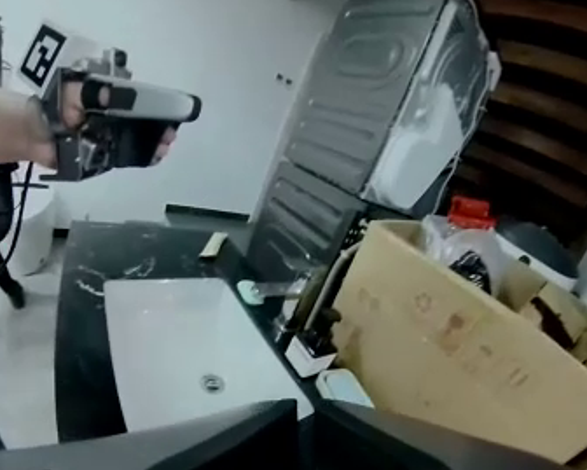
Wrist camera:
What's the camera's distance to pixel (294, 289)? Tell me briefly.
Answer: The range from the camera to pixel (294, 289) is 59.1 centimeters.
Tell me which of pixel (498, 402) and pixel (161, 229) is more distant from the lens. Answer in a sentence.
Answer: Given pixel (498, 402) and pixel (161, 229), the farther one from the lens is pixel (161, 229).
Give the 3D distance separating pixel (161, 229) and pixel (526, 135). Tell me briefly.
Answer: Between pixel (161, 229) and pixel (526, 135), the distance is 224.4 centimeters.
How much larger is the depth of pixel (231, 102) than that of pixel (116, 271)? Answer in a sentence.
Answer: Along the depth axis, pixel (231, 102) lies beyond pixel (116, 271) by 196.5 centimeters.
